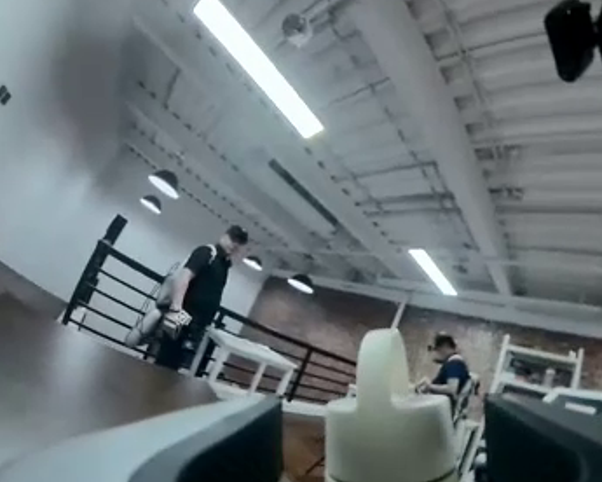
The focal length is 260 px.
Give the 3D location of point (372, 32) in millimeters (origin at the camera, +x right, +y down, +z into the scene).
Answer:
(304, -1139, 1203)

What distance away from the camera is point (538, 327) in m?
2.471

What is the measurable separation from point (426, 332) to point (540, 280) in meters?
1.979

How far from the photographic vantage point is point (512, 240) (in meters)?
2.282

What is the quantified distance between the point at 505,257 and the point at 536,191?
1.057m

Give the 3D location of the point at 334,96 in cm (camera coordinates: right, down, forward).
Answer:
(23.0, -125.4, 216.9)

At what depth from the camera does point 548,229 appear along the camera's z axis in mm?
1821

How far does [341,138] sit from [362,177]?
551mm

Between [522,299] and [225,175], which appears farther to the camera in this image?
[225,175]

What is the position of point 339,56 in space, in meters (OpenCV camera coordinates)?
(0.207, -1.393, 1.796)

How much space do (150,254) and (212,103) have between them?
316.3cm

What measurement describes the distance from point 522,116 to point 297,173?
2.292 m

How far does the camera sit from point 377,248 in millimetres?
3770

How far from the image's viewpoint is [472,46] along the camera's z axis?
3.867 ft

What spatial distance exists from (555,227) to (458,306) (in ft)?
7.269

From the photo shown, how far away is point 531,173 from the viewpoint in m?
1.553

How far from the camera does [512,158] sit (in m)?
1.577

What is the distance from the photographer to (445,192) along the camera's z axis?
237.0 centimetres

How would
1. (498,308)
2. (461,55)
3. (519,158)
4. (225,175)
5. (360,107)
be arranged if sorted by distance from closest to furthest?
(461,55)
(519,158)
(360,107)
(498,308)
(225,175)

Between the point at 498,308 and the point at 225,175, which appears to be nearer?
the point at 498,308

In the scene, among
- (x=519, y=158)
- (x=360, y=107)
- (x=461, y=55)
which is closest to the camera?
(x=461, y=55)

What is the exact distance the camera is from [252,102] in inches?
106.07

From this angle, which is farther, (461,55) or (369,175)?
(369,175)
